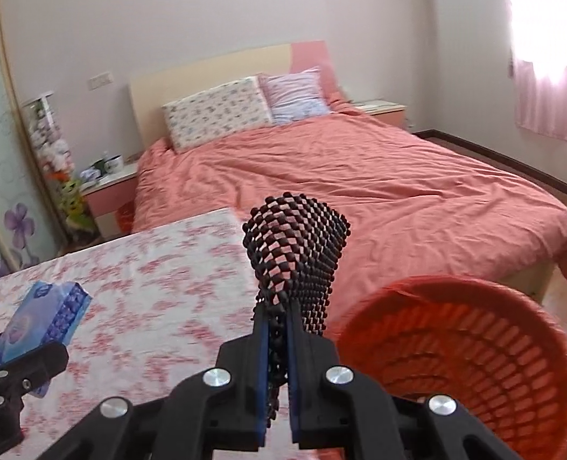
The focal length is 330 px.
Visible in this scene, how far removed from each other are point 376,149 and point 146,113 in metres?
1.527

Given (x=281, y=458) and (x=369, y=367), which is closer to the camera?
(x=281, y=458)

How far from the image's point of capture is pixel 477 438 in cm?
5.5

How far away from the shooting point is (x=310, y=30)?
2.233 metres

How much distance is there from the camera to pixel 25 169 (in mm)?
1791

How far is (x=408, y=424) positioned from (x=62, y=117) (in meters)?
2.595

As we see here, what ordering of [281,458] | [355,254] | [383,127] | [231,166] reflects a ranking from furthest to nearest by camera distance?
[383,127] → [231,166] → [355,254] → [281,458]

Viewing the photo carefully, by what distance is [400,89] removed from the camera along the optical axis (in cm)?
269.3

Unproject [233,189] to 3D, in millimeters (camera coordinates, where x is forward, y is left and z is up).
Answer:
(1339, 204, 167)

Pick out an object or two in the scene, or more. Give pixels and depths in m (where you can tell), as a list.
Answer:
- black mesh sleeve (299, 259)
- orange basket (522, 398): 0.274 m

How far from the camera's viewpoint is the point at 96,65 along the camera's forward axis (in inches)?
72.65

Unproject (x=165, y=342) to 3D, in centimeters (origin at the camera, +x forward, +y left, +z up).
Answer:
(32.5, 12.7, -12.1)

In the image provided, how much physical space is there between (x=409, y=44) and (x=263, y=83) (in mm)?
1497

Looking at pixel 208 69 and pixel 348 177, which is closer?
pixel 348 177

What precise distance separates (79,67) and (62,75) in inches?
5.61

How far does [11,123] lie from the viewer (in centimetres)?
163.6

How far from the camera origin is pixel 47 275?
476mm

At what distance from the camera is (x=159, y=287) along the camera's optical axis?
1.356 ft
